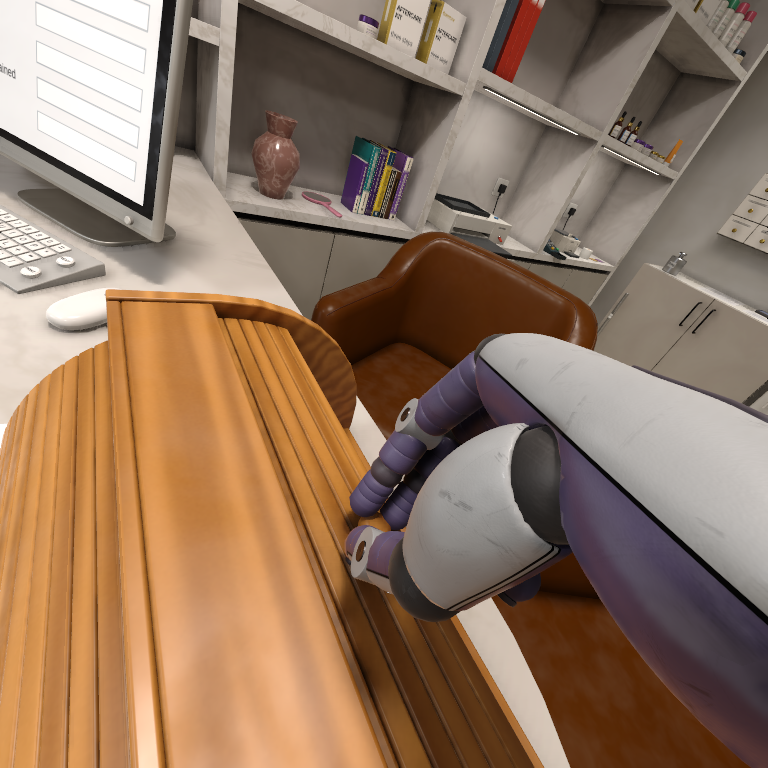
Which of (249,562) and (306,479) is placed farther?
(306,479)

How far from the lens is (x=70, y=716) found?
13.3 cm

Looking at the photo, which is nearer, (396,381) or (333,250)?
(396,381)

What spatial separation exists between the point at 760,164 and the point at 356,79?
2.467 meters

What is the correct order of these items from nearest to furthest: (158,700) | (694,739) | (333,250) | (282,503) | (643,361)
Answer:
(158,700), (282,503), (694,739), (333,250), (643,361)

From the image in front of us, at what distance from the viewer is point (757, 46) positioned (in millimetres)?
1825

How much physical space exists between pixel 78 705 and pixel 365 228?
1478 millimetres

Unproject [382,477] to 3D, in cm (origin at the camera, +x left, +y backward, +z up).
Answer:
(0.1, -17.2, -4.2)

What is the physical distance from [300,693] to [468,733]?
0.221ft

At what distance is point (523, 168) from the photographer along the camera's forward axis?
199.9cm

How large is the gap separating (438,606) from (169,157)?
0.613 metres

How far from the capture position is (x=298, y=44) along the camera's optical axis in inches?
49.35

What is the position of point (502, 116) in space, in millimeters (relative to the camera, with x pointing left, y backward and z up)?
(-541, -1754, 1221)

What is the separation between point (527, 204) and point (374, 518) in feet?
7.293

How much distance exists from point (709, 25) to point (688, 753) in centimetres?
250.5

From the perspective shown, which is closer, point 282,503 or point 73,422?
point 282,503

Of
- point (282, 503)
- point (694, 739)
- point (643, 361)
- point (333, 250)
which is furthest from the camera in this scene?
point (643, 361)

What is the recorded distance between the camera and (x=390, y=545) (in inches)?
4.84

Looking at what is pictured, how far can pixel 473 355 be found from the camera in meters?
0.143

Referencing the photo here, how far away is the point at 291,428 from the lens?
9.01 inches

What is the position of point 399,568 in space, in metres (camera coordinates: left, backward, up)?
(-0.004, -0.107, -0.051)

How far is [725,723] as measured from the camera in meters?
0.047

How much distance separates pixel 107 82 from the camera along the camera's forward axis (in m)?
0.495
